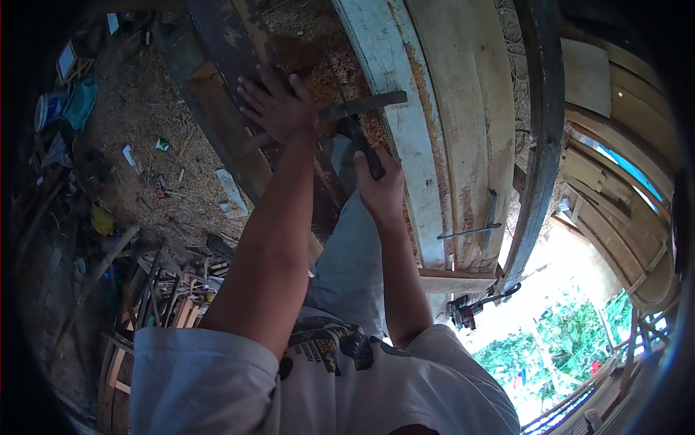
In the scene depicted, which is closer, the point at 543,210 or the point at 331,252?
the point at 331,252

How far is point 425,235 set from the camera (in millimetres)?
715

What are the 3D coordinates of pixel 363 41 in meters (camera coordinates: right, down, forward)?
(0.025, -0.359, 0.327)

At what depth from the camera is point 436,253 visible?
2.556ft

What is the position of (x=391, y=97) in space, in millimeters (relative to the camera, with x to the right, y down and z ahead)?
(83, -261, 400)

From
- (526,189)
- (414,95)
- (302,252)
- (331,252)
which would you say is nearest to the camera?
(302,252)

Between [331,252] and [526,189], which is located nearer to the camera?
[331,252]

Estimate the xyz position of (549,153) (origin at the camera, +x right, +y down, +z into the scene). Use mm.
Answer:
(679, -241, 502)

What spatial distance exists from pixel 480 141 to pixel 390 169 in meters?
0.350

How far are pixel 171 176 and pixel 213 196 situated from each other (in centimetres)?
33.4

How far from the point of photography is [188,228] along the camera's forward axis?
1.310 m

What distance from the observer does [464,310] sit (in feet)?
3.509

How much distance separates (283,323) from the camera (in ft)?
0.601

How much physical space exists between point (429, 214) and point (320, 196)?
33.4 cm

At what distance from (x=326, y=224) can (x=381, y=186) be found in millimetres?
308

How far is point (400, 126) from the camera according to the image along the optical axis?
46.3cm

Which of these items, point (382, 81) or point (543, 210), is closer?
point (382, 81)

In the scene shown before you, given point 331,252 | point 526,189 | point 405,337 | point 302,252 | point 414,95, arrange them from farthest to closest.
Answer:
point 526,189 → point 331,252 → point 414,95 → point 405,337 → point 302,252

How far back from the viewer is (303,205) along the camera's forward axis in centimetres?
28.0

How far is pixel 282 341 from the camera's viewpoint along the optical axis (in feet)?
0.569

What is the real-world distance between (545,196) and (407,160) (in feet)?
2.122

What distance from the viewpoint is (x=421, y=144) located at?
0.494 m

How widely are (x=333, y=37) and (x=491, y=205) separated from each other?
809 millimetres
